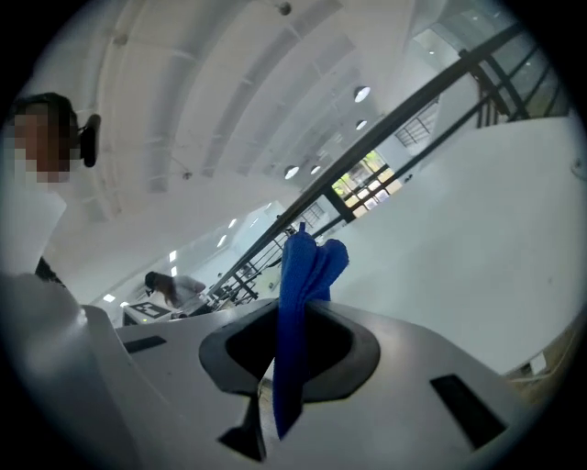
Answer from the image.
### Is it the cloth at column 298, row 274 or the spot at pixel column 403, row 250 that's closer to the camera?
Pretty sure it's the cloth at column 298, row 274.

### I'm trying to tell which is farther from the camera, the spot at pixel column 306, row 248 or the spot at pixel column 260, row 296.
The spot at pixel column 260, row 296 is farther.

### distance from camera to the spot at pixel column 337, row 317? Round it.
Roughly 7 cm.

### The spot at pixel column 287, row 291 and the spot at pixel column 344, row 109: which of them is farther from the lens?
The spot at pixel column 344, row 109 is farther.

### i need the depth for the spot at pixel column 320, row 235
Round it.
It's roughly 87 cm from the lens.

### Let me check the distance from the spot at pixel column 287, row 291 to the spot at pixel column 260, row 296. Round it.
Close to 59 cm.

